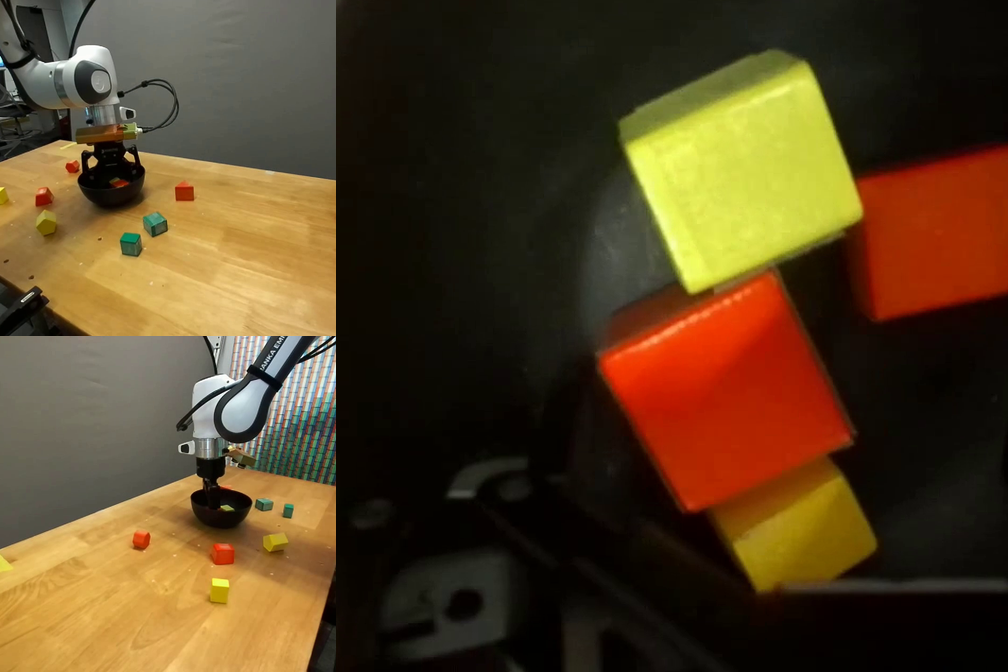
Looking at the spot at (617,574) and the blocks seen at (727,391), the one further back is the blocks seen at (727,391).
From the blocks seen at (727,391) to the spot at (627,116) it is 57mm.
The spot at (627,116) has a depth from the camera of 152mm.
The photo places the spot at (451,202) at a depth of 134mm.
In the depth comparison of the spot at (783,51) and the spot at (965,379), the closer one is the spot at (783,51).
